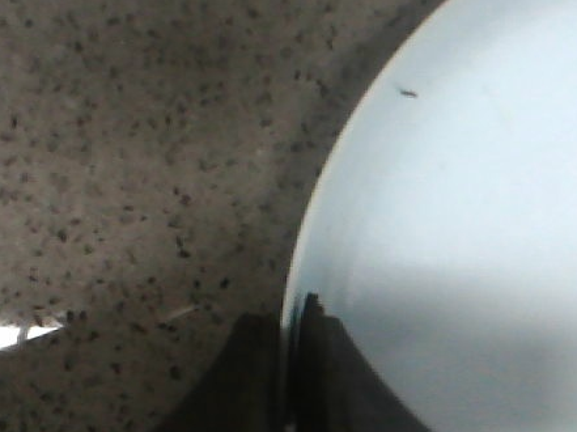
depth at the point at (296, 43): 128 millimetres.
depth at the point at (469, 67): 136 millimetres.
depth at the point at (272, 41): 127 millimetres.
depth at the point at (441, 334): 138 millimetres.
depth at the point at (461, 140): 137 millimetres.
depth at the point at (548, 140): 140 millimetres.
